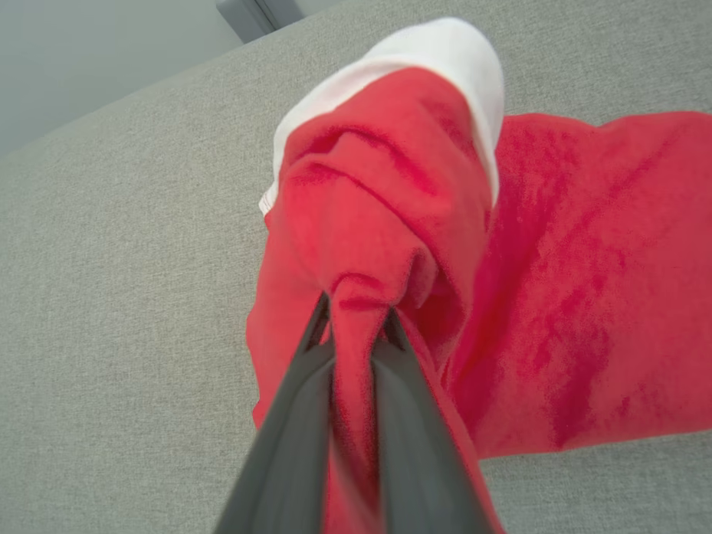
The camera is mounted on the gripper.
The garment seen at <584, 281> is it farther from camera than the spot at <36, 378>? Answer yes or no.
No

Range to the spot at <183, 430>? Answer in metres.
Approx. 0.235m

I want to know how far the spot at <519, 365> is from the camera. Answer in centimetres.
Approx. 17.6cm

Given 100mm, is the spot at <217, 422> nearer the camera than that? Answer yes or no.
No

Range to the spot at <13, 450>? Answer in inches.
Approx. 11.2in

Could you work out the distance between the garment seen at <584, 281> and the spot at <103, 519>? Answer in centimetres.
Approx. 33.4cm

